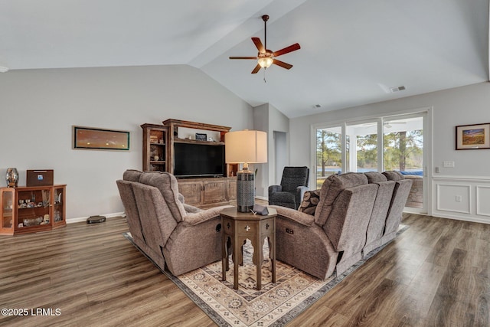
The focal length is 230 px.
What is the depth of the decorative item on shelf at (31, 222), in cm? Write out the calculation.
Edge pixels: (22, 223), (42, 220)
Real span ≈ 31.0 cm
Span in pixels = sqrt((42 - 22)^2 + (223 - 220)^2) = 20 px
Depth = focal length * real span / span in pixels = 230 * 31.0 / 20 = 356.5 cm
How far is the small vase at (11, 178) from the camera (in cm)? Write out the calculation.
Edge pixels: (12, 167), (12, 187)
Real span ≈ 30.2 cm
Span in pixels = 187 - 167 = 20 px
Depth = focal length * real span / span in pixels = 230 * 30.2 / 20 = 347.3 cm
